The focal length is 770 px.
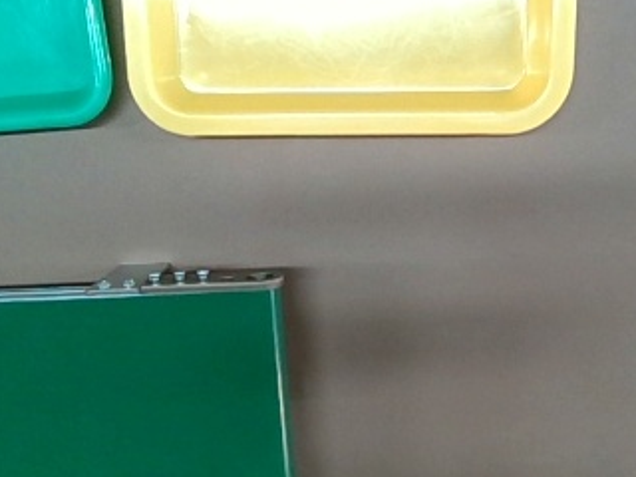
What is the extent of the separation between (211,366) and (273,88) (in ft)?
0.579

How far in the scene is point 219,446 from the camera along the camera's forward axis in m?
0.472

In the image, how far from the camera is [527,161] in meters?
0.481

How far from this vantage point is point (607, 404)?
50.9cm

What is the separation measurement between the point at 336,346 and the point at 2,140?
257mm

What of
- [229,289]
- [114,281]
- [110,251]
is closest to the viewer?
[229,289]

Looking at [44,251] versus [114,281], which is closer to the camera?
[114,281]

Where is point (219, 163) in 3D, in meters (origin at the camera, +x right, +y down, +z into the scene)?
(-0.062, -0.048, 0.503)

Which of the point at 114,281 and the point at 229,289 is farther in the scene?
the point at 114,281

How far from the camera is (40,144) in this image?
514 millimetres

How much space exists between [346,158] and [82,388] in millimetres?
215

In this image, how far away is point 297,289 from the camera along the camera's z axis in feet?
1.689

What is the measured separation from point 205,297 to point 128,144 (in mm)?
124

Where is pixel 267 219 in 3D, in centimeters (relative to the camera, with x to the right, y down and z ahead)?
(-3.2, -1.2, 50.8)

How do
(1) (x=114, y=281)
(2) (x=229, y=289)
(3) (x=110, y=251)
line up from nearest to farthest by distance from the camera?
(2) (x=229, y=289), (1) (x=114, y=281), (3) (x=110, y=251)

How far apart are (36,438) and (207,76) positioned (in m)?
0.248

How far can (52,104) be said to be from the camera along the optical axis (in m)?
0.494

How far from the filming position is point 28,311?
463 millimetres

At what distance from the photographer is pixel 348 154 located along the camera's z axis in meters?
0.493

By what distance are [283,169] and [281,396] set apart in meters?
0.144

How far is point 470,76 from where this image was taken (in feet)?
1.560

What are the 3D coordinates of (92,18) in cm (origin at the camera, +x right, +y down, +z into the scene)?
(-13.4, -13.1, 47.4)

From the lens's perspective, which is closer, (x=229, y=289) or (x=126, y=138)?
(x=229, y=289)
